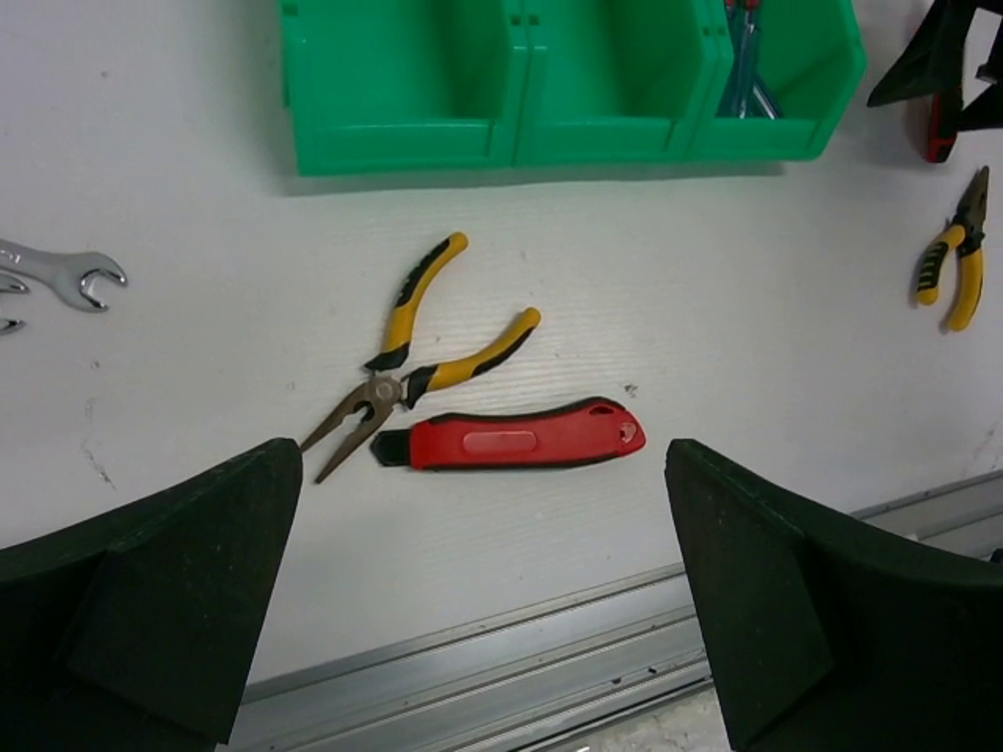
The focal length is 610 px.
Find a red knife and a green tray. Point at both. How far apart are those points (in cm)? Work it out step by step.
Red knife: pixel (517, 439), depth: about 34.2 cm
Green tray: pixel (408, 126), depth: about 31.5 cm
Gap across the image: about 17.4 cm
Depth gap = 34.2 - 31.5 = 2.7 cm
Total distance = sqrt(gap across the image^2 + depth gap^2) = sqrt(17.4^2 + 2.7^2) = 17.6 cm
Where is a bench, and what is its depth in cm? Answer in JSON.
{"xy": [706, 314], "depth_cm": 41.9}
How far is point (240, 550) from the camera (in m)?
0.12
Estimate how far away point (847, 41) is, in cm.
39.2
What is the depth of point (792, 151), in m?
0.42
